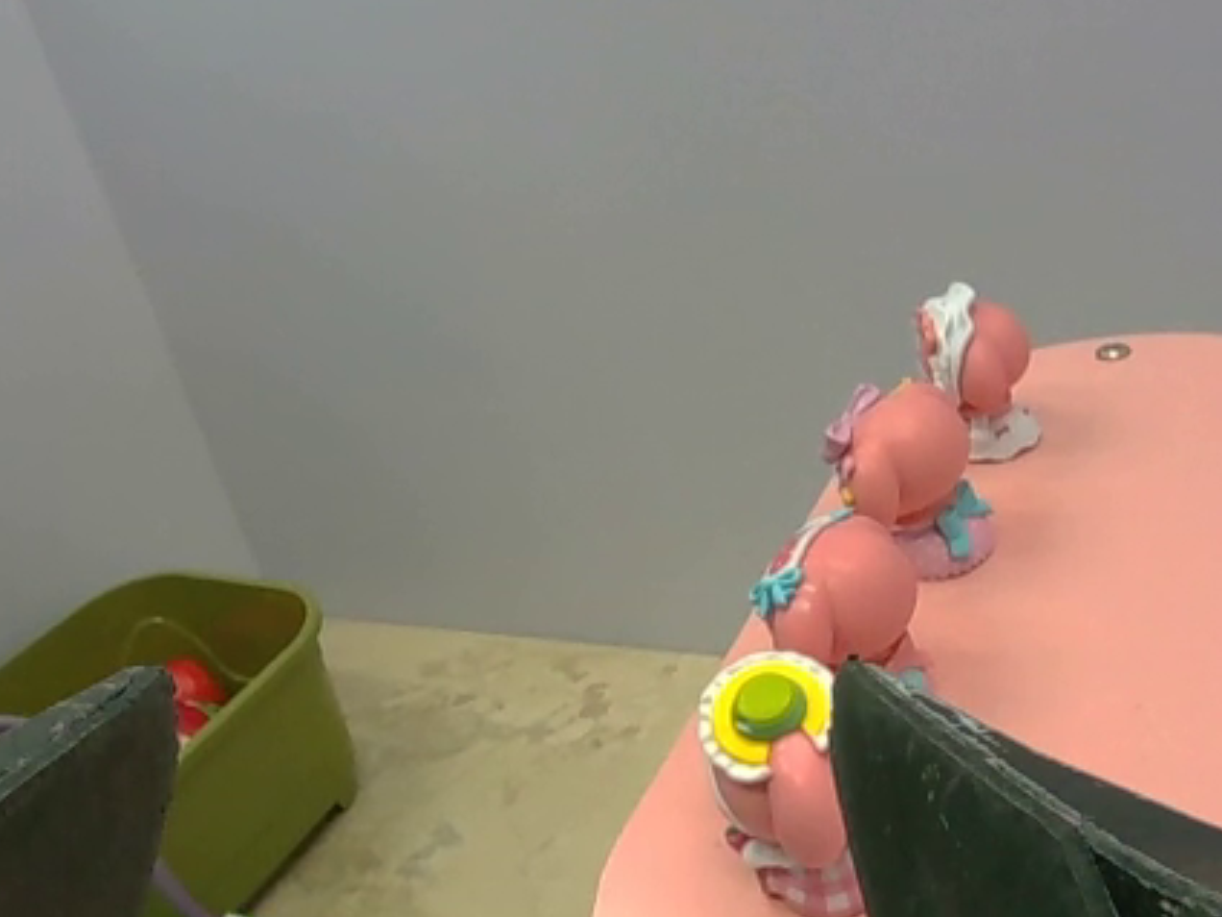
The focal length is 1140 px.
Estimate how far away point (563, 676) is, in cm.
99.7
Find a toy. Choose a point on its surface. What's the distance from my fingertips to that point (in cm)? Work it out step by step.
Where the fingertips would meet: at (496, 688), depth ≈ 14.9 cm
Toy: at (975, 344), depth ≈ 39.0 cm
Forward = object depth - fingertip depth = 39.0 - 14.9 = 24.1 cm
Right of the fingertips ≈ 16.3 cm
Down from the fingertips ≈ -8.9 cm
Straight-line distance = √(forward² + right² + down²) = √(24.1² + 16.3² + (-8.9)²) = 30.4 cm
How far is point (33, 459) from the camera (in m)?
0.989
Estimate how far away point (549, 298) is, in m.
0.856
